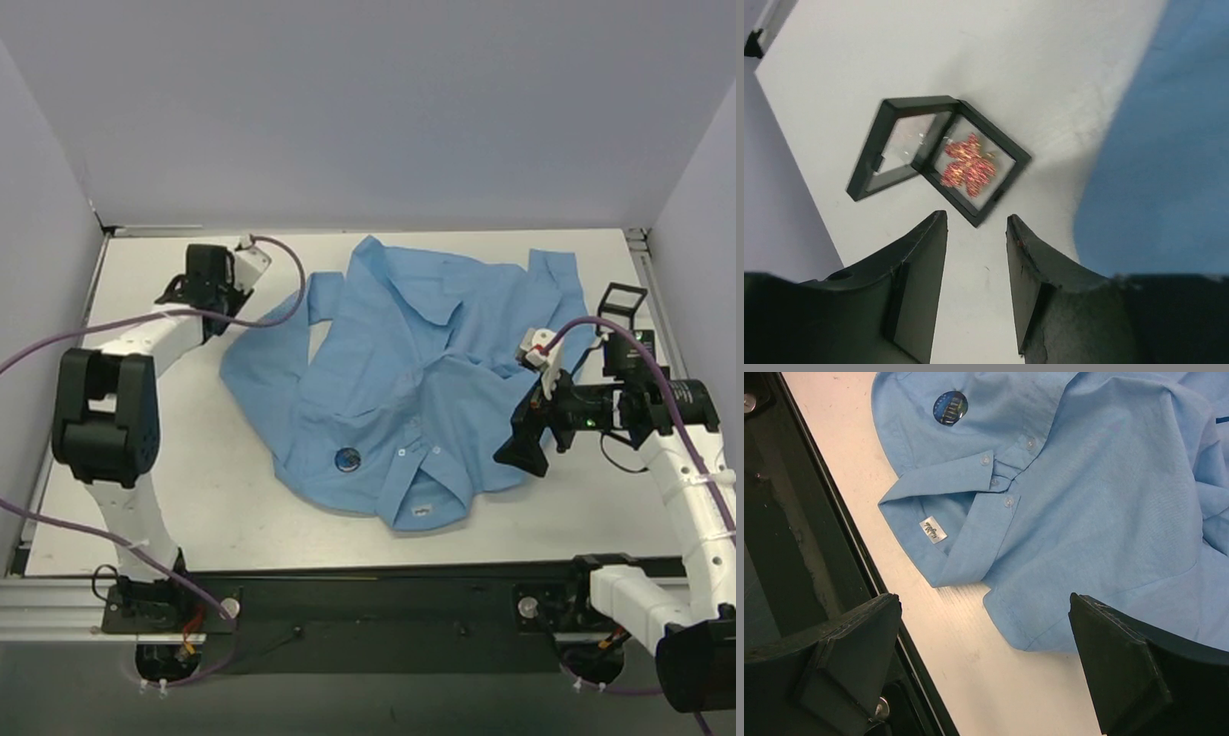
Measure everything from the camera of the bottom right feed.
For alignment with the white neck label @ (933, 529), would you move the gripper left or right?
Left
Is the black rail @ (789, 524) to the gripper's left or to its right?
Left
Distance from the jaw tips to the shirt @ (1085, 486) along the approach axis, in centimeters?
About 13.1 cm
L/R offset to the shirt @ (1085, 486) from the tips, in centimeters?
9.1 cm to the right
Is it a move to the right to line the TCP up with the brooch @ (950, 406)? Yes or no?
No
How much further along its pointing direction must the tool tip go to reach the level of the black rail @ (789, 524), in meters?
About 0.197 m
